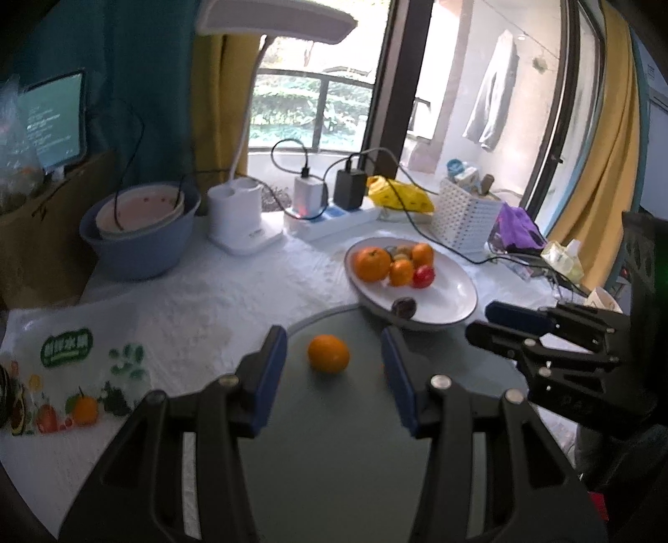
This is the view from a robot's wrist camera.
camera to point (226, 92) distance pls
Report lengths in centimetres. 25.7
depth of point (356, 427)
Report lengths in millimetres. 177
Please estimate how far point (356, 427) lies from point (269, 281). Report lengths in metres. 0.193
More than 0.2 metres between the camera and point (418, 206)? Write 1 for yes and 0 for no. 1
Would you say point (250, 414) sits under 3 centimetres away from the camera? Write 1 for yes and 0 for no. 0
